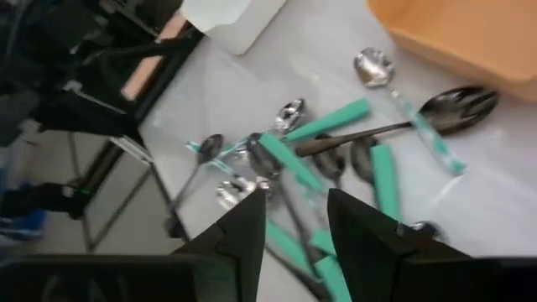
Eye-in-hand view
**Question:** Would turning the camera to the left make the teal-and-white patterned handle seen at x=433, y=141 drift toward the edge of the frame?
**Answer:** Yes.

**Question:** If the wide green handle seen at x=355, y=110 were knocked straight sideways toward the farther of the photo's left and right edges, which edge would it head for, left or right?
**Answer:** Left.

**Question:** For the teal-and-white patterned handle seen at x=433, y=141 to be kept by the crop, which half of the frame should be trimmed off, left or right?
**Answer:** Left.

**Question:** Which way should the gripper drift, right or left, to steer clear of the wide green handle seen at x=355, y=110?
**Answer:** Left.

